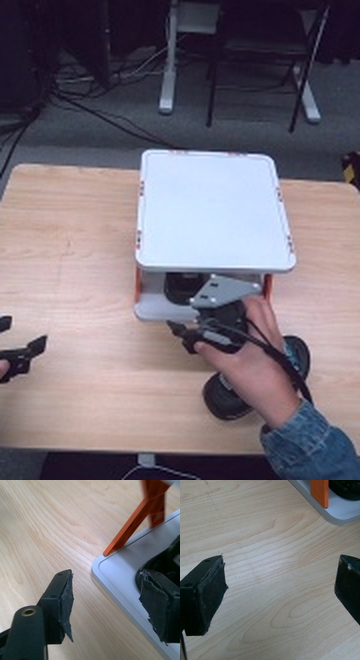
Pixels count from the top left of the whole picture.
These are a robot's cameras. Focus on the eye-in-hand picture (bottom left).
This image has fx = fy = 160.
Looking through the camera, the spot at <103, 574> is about 9.0 inches away.
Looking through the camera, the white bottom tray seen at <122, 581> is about 8.9 inches away.
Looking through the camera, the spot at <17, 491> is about 13.0 inches away.
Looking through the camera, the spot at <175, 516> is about 12.1 inches away.
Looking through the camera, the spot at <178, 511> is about 12.5 inches away.
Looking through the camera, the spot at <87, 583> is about 9.1 inches away.
